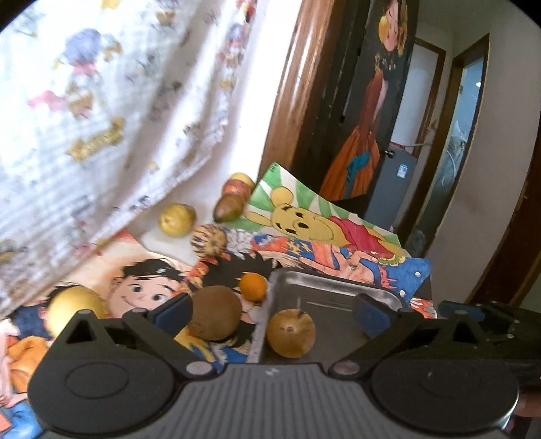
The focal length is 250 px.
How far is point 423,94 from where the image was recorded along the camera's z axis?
181.5 cm

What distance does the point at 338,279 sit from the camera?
362 millimetres

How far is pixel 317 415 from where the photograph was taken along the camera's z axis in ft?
0.141

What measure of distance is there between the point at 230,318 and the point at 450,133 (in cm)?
250.1

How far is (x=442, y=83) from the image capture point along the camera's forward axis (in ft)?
5.515

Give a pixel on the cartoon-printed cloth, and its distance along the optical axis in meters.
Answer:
(142, 277), 0.286 meters

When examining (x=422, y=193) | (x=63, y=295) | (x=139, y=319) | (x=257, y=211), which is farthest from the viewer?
(x=422, y=193)

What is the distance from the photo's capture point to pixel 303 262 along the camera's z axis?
1.303 feet

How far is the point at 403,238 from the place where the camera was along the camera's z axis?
2.304 m

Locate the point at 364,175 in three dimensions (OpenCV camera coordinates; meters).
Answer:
(0.477, -0.307, 1.227)

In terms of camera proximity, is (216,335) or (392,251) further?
(392,251)

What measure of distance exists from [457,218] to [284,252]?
4.469ft

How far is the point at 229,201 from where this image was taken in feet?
1.505

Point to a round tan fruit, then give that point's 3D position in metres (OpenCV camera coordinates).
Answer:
(291,332), at (0.018, 0.095, 0.228)

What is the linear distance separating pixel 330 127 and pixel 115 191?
72.3 centimetres

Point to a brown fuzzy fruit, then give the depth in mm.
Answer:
[215, 312], 225 mm

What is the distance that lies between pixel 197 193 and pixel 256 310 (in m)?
0.303

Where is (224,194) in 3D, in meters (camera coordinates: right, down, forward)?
(-0.093, -0.075, 0.471)

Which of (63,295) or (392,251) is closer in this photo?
(63,295)

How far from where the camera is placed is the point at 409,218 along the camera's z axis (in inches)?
87.83

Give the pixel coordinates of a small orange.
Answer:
[253, 286]
